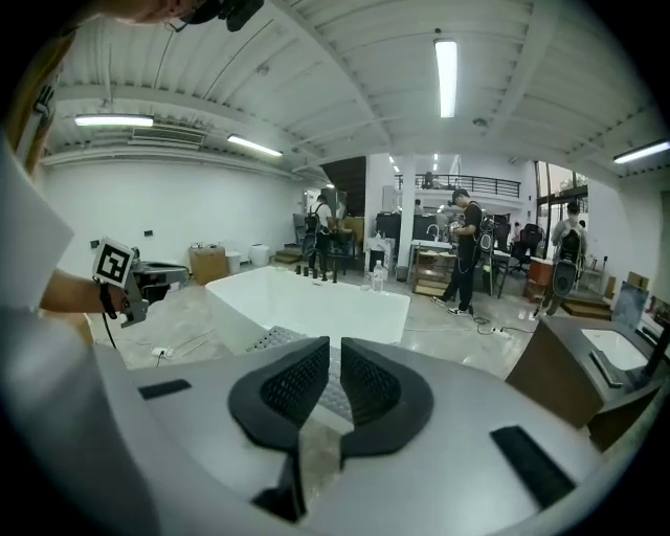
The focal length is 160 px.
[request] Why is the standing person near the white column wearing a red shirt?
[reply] The shirt isn't red; it's black.
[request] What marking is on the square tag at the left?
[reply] It has a black-and-white square fiducial pattern, like an ArUco marker.
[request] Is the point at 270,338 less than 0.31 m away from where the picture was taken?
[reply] Nope.
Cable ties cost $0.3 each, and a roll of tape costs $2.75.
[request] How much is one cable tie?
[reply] $0.3
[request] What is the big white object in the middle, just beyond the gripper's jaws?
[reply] a bathtub
